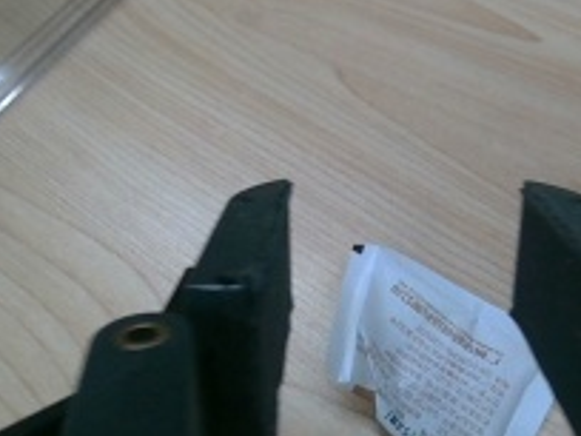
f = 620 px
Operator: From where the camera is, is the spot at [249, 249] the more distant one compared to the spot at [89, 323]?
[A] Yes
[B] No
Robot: [B]
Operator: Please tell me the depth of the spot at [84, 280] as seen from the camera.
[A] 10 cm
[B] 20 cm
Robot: [B]
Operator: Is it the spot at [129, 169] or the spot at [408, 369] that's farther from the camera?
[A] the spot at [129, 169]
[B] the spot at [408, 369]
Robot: [A]
